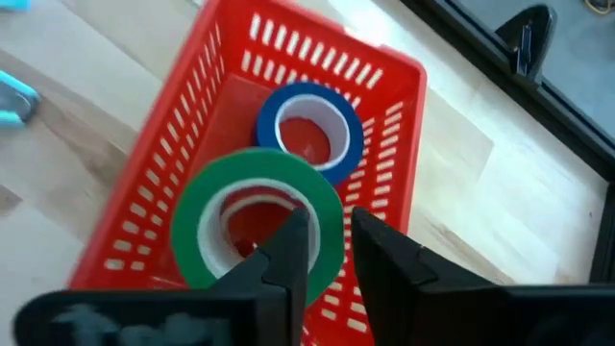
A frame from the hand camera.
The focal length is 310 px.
Estimate the distance from the camera to the blue roll. Give it in inches. Digits only.
7
To aim at the blue roll, must I shift up or down in what my camera sees?
up
